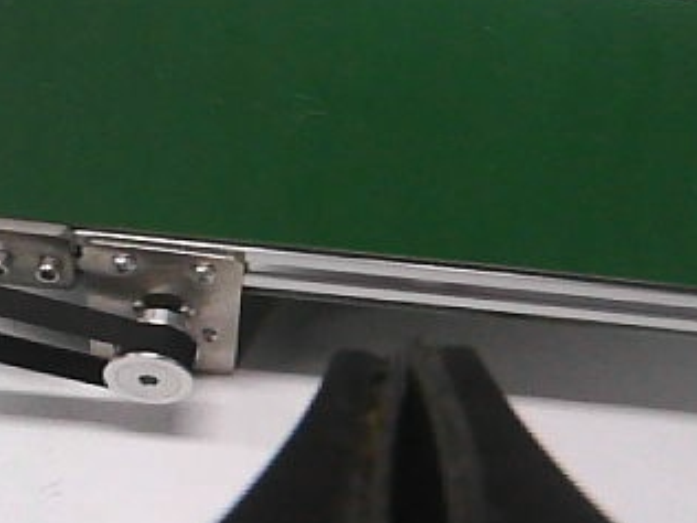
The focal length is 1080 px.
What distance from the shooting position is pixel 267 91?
0.378 m

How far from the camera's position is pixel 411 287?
34.4 cm

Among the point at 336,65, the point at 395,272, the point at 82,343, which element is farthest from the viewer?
the point at 336,65

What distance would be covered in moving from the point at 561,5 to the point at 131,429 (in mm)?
227

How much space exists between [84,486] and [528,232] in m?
0.164

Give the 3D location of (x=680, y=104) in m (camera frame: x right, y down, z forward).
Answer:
(0.123, -0.058, 0.392)

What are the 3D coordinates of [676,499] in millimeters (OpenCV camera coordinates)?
(113, 82, 377)

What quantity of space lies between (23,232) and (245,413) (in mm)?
100

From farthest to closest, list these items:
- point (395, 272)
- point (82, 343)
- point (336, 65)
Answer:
point (336, 65) → point (82, 343) → point (395, 272)

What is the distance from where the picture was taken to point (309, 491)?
0.088 metres

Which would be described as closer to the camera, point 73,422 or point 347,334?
point 73,422

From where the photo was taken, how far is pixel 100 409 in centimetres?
37.8

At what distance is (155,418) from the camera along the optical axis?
0.377 m

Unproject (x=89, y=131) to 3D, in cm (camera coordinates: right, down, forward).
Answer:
(-8.5, -4.3, 35.9)

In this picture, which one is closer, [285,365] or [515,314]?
[515,314]

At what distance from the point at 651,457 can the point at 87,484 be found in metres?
0.193

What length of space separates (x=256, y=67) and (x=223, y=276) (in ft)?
0.277

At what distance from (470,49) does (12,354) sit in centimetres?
19.2

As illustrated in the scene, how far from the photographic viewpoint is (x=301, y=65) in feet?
1.268

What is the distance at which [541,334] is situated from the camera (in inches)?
16.31

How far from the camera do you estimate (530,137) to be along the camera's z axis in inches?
14.76

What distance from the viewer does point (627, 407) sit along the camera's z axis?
0.398 metres

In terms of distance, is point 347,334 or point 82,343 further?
point 347,334
